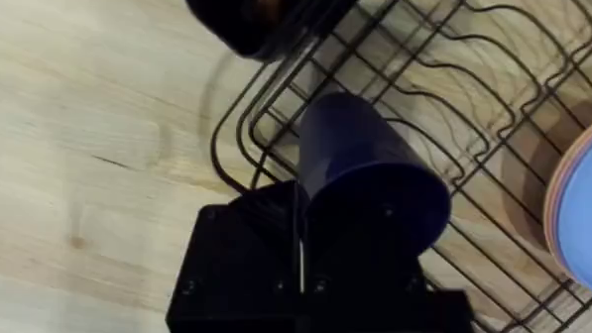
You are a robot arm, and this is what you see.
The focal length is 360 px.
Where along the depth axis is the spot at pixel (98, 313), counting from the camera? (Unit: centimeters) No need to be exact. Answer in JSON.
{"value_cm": 35}
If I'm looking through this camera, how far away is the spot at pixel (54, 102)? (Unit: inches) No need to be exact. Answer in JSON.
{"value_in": 12}
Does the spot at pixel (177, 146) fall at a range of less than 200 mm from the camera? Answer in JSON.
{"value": false}
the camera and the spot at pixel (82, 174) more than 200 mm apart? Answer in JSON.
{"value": true}
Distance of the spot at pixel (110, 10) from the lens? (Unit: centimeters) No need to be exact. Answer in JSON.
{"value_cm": 29}
